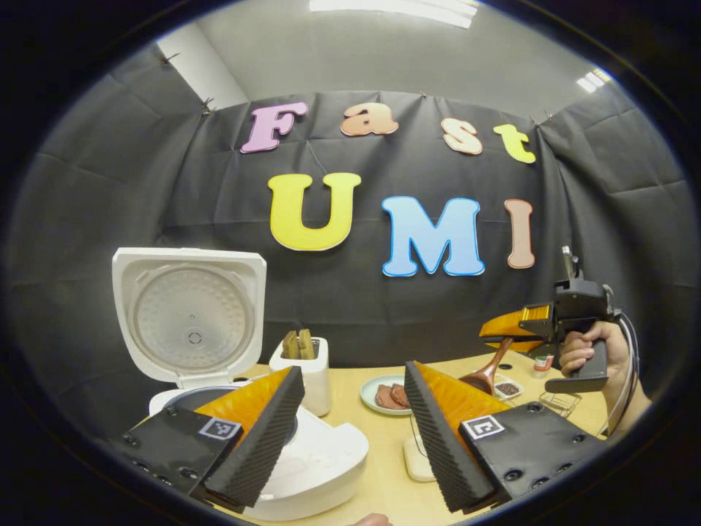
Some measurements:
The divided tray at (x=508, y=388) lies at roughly 18.7 inches from the camera.
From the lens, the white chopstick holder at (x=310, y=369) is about 18.5 inches away.
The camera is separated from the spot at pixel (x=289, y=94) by 34.6 inches.
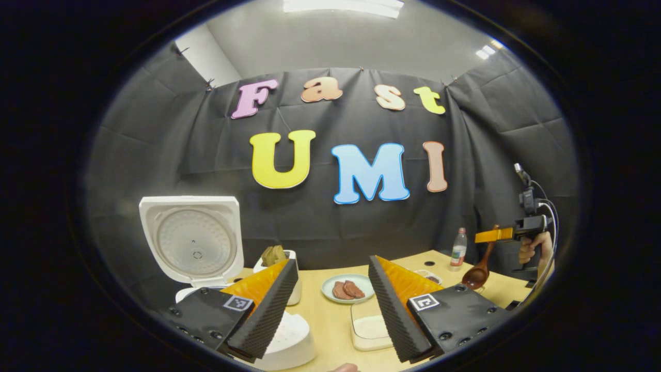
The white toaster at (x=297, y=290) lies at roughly 19.3 inches from the camera.
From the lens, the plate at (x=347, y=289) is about 20.5 inches away.
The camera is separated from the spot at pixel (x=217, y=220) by 12.1 inches.
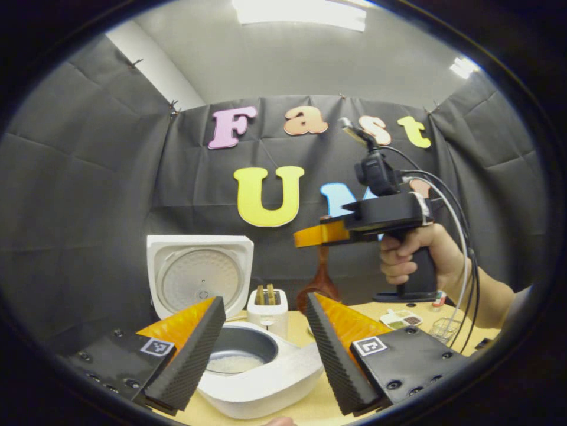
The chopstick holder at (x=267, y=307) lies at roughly 21.2 inches from the camera.
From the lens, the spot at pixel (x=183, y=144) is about 38.2 inches away.
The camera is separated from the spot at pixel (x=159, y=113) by 33.8 inches.
